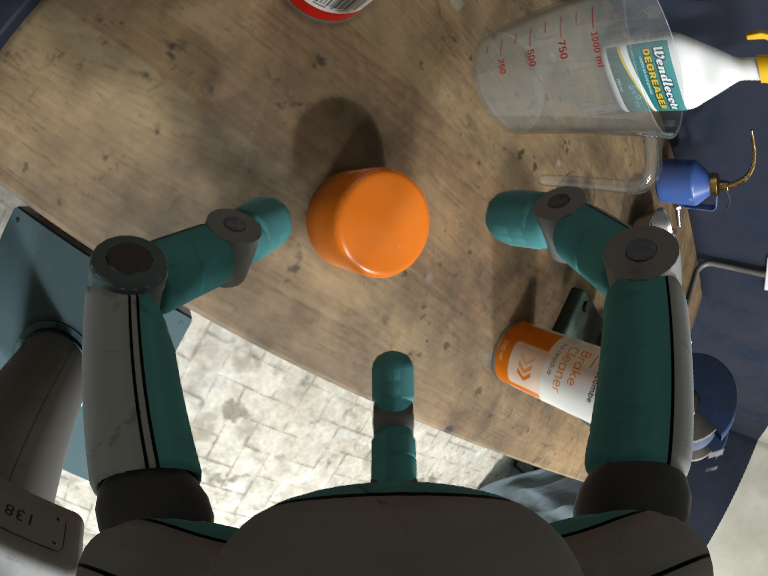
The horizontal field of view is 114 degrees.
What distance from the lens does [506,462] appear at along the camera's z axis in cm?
202.4

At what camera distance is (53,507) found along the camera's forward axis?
0.20m

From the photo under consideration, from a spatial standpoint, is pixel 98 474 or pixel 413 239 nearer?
pixel 98 474

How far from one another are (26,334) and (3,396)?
31.2cm

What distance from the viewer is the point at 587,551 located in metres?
0.04

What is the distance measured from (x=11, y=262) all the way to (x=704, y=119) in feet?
4.27

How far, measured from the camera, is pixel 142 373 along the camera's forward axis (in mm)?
64

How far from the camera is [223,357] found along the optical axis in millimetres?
1082

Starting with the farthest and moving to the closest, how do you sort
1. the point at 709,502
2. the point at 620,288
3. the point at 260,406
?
the point at 709,502 → the point at 260,406 → the point at 620,288

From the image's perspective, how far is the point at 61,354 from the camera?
0.52 m

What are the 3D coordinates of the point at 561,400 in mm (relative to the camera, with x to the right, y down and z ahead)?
(149, 95, 291)

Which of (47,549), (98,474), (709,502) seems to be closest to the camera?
(98,474)

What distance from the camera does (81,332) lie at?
2.008 ft

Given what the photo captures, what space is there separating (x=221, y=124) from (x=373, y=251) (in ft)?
0.38

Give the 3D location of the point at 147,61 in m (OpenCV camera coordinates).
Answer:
(-0.134, -0.128, 0.163)

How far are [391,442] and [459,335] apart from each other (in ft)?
0.56

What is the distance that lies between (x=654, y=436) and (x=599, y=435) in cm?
1.1

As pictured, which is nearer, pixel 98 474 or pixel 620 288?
pixel 98 474

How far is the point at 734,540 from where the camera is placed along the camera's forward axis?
126.3 centimetres

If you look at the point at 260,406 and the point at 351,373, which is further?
the point at 260,406

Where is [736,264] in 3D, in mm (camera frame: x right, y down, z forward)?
(869, -58, 668)

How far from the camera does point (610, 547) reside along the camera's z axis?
39mm

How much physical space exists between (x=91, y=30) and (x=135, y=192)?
0.346 feet
